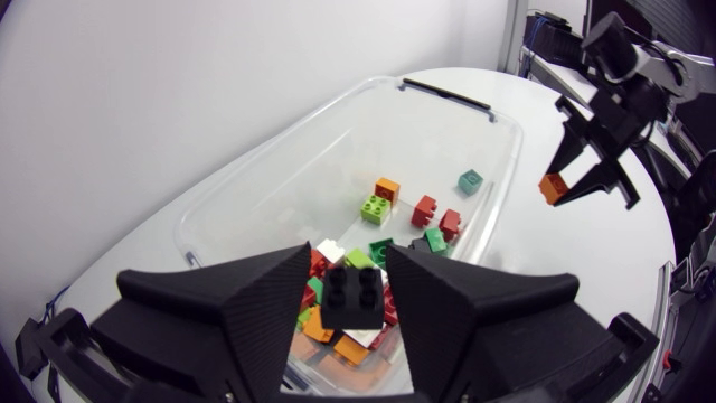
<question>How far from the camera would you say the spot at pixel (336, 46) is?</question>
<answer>51.9 cm</answer>
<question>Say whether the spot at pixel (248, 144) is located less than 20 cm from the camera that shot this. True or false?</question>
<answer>false</answer>
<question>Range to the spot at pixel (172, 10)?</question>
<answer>25.7 cm</answer>
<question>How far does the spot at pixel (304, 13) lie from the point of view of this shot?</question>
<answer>42.1 cm</answer>
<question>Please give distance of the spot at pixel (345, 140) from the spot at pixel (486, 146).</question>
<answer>15.9 cm</answer>
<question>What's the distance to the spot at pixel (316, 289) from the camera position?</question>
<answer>25.8 cm</answer>
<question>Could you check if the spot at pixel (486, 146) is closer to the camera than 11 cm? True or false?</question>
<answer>false</answer>
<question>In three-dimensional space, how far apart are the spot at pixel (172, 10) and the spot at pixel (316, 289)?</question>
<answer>45.5 cm</answer>
